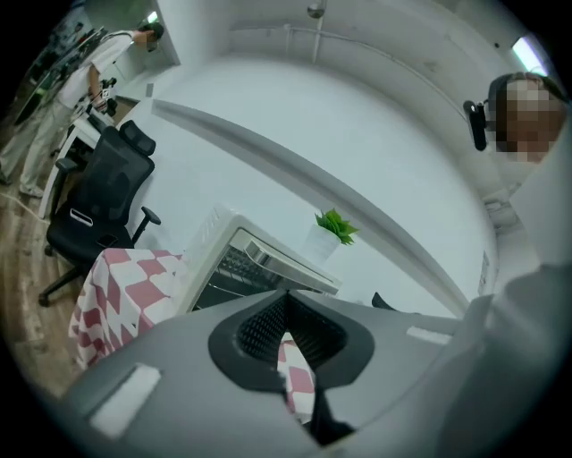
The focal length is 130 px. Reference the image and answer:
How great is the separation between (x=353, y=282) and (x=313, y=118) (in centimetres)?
114.2

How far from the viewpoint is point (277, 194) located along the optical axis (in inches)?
33.37

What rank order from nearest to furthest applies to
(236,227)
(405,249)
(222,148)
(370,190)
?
(236,227) < (370,190) < (405,249) < (222,148)

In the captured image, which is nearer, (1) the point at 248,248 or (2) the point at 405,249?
(1) the point at 248,248

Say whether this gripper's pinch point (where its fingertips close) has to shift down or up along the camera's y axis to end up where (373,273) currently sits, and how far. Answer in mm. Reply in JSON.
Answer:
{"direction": "down", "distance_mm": 246}

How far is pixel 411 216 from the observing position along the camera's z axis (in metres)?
0.68

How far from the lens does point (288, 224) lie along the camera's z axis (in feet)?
2.67

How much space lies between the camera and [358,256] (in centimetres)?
79.0

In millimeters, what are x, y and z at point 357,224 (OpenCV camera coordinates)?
(453, -17, 825)

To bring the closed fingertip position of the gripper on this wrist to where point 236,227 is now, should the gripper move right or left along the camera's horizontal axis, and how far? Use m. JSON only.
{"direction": "left", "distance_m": 0.083}

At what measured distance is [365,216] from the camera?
2.717ft

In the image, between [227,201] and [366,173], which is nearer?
[366,173]

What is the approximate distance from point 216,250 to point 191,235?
0.79 metres

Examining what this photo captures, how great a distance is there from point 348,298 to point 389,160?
3.146 ft

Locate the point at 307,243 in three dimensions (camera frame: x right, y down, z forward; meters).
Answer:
(0.060, 0.048, 0.393)

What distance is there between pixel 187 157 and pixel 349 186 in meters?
1.24

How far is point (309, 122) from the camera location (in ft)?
2.59

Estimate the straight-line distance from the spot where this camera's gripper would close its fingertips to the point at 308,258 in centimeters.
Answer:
27.5

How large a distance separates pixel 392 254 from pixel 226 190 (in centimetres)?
122.5

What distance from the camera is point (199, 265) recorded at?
177 mm

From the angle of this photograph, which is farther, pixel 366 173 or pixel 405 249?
pixel 405 249

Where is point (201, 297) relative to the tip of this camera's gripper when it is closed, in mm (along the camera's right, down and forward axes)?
(-157, 68, 85)

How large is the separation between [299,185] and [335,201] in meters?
0.26

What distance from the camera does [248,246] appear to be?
7.91 inches

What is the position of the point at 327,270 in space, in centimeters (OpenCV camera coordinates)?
(23.9, 25.8, 76.9)

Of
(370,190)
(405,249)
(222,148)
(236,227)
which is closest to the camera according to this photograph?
(236,227)

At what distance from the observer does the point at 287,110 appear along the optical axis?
812 millimetres
